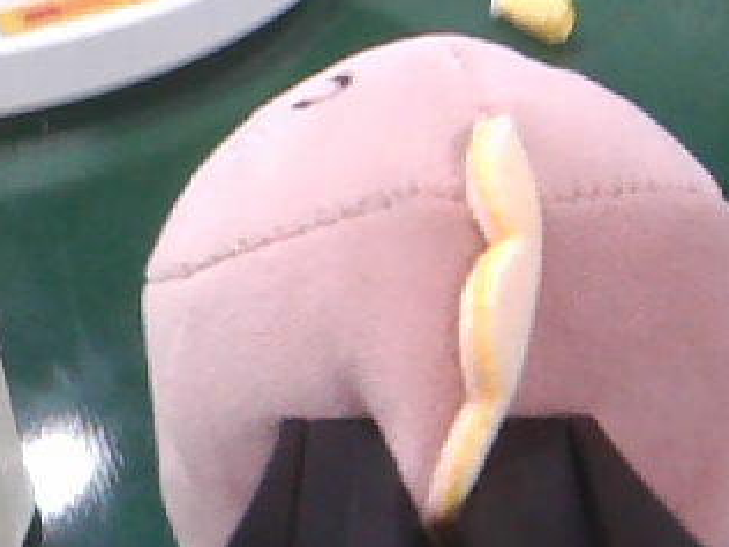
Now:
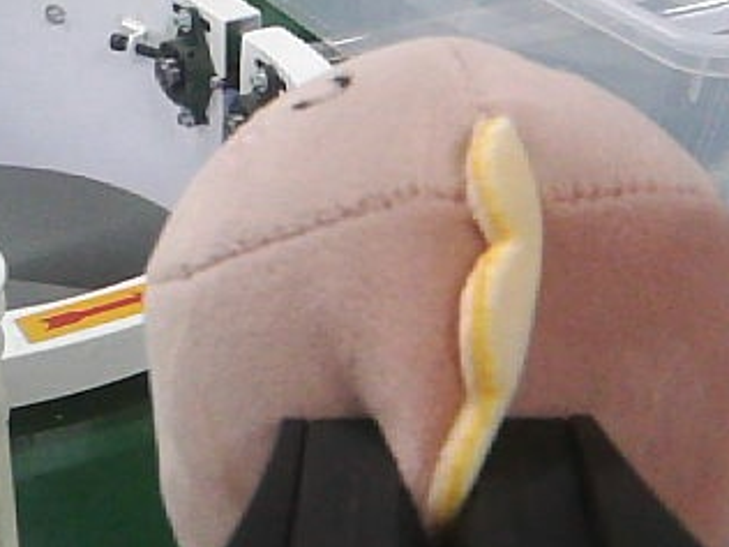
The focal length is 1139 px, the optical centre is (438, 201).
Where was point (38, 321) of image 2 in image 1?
[13, 17]
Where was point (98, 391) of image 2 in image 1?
[90, 101]
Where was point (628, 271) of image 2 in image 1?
moved
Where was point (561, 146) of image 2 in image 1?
moved
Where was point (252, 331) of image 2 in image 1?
moved
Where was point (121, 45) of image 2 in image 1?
out of view
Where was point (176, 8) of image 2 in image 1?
out of view
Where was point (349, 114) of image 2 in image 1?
moved
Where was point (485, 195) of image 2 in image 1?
moved
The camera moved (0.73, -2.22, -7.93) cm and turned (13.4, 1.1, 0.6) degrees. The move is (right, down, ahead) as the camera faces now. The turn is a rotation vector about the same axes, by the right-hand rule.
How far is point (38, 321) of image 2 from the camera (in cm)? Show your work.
In image 1: (13, 17)
Lens distortion: small
Corrected for the turn = (13, 17) rotated by (-13.4, -1.1, -0.6) degrees = (-8, 289)
Disparity in x = -8 - 38 = -46 px
Pixels from centre = -8 - 438 = -446 px
Depth = (focal length · move right - pixels from centre · move ahead) / disparity = (1139 · 0.73 - (-446) · (-7.93)) / (-46) = (831.47 - 3536.78) / (-46) = -2705.31 / (-46) = 58.8 cm
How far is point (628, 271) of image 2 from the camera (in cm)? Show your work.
In image 1: it moved, so can't triangulate
Depth by eye ≈ 11.5 cm
